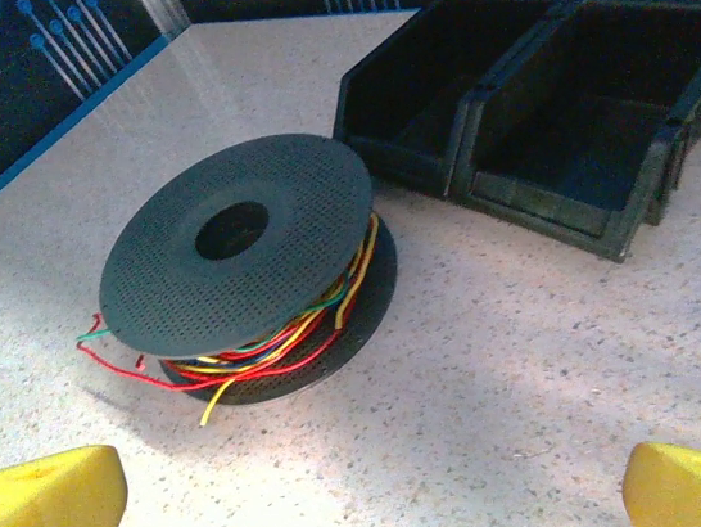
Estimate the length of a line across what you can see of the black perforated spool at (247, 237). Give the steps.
Physical size ≈ 19.3 cm
Edges: (110, 330), (362, 161)
Size in the image = √((362 - 110)² + (330 - 161)²) = 303 px
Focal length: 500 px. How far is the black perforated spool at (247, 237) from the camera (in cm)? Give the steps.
Distance from the camera = focal length × physical size / size in the image = 500 × 19.3 / 303 = 31.8 cm
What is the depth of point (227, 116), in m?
0.584
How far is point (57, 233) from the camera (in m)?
0.535
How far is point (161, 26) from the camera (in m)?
0.845
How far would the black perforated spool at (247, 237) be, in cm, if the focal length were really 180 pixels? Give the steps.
Distance from the camera = focal length × physical size / size in the image = 180 × 19.3 / 303 = 11.5 cm
